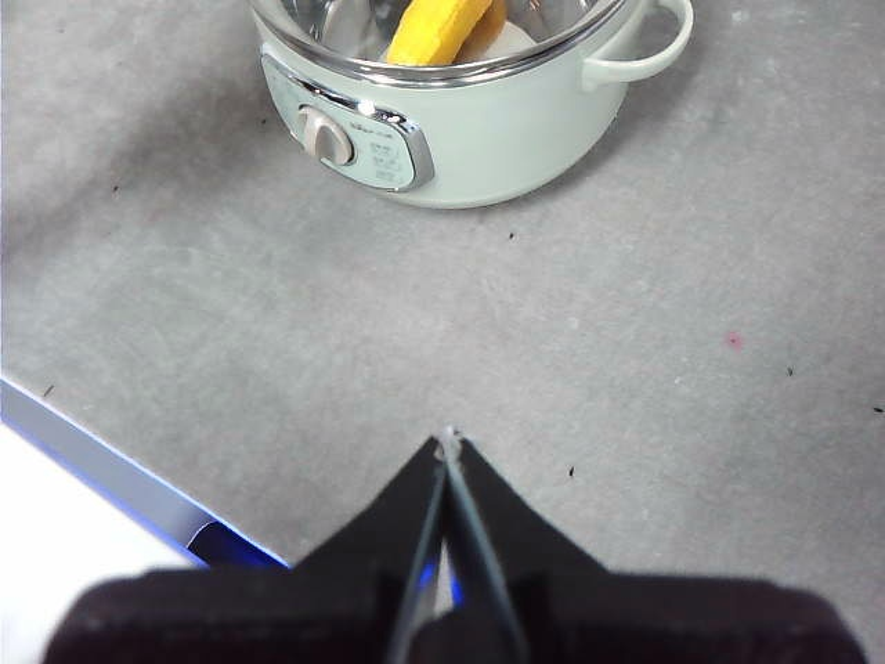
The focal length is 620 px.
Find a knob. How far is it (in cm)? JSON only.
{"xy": [324, 139], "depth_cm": 36.3}
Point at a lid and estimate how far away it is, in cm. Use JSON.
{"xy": [346, 35], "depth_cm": 43.3}
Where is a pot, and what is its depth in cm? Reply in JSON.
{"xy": [468, 134], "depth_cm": 35.1}
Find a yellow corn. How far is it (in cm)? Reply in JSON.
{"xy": [434, 28], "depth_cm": 39.1}
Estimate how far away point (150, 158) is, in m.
0.483
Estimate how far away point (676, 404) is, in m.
0.384
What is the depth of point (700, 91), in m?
0.461
